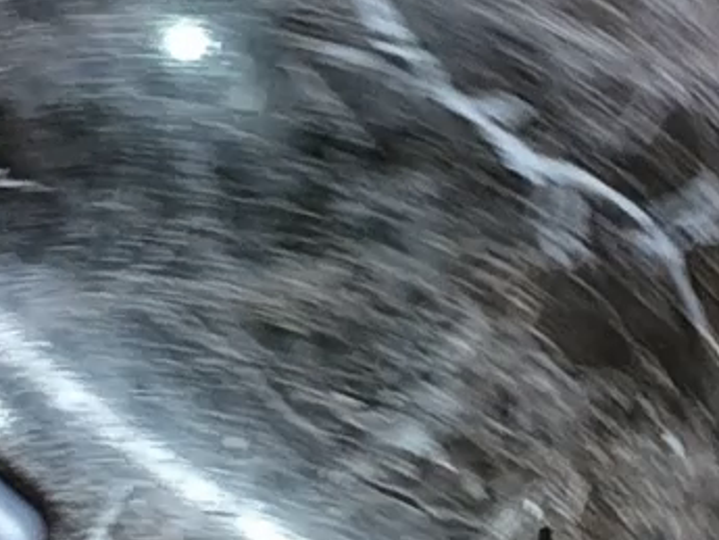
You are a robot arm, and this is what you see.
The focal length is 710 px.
**Pixel (53, 322) is how far from the camera?
1: 214 mm 2: 135 mm**
1

**At what distance from the camera does pixel (697, 290) appear?
1: 189 mm 2: 107 mm 3: 61 mm**
1

**What is the depth value of pixel (474, 30)?
1: 195 mm 2: 551 mm 3: 328 mm 4: 927 mm**
1

**From where this photo was taken, how far away is pixel (711, 130)?
1: 265 mm 2: 187 mm**
2

